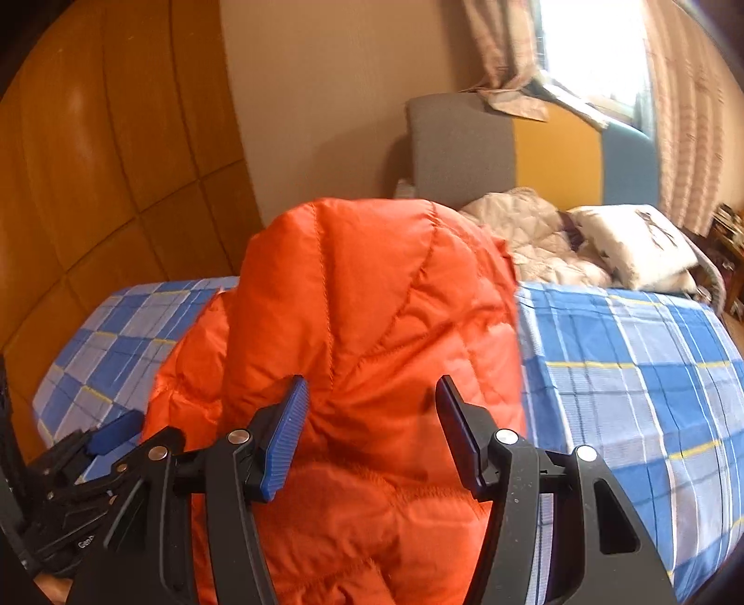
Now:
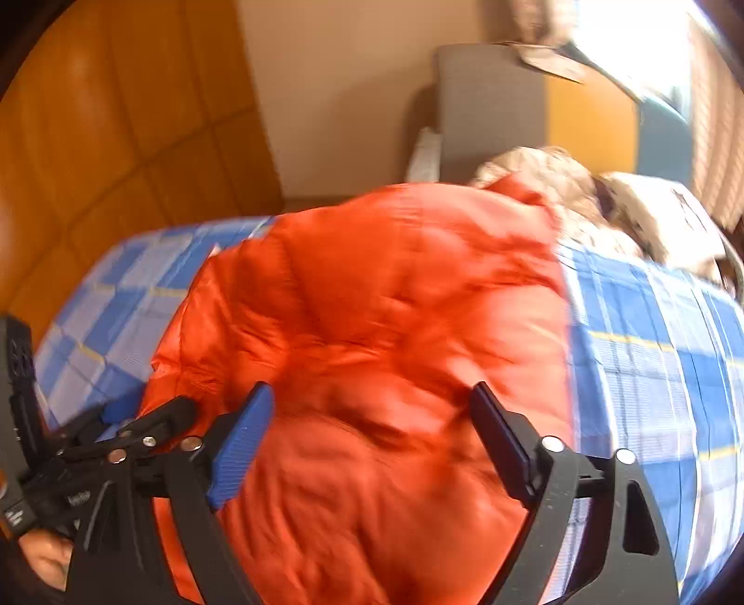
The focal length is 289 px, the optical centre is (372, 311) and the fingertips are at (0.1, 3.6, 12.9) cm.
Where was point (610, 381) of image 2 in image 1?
[567, 402]
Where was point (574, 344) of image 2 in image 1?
[531, 375]
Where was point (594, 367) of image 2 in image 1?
[551, 393]
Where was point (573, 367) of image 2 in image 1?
[529, 395]
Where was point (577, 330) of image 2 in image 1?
[534, 362]
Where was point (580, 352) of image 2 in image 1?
[537, 381]
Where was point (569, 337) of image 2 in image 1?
[527, 369]
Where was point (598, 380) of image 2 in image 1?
[555, 403]
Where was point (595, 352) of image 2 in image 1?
[551, 380]
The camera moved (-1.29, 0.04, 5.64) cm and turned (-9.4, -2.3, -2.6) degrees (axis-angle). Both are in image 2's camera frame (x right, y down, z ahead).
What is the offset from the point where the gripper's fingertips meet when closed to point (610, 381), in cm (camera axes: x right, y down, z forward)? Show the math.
Same point in image 1: (567, 402)
Lens distortion: too large to triangulate
Depth by eye ~ 21.5 cm
Right of the camera ~ 24.6 cm
Down from the camera ~ 7.3 cm
From the fingertips = (right, down, depth) - fingertips = (24.6, 7.3, 21.5) - (0.1, 3.6, 12.9) = (24.5, 3.7, 8.6) cm
Between the fingers? no
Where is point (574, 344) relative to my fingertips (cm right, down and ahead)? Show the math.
Same point in image 1: (531, 375)
Lens distortion: too large to triangulate
Depth by eye ~ 25.1 cm
Right of the camera ~ 21.5 cm
Down from the camera ~ 3.6 cm
From the fingertips = (right, down, depth) - fingertips = (21.5, 3.6, 25.1) - (0.1, 3.6, 12.9) = (21.4, 0.0, 12.2) cm
Between the fingers? no
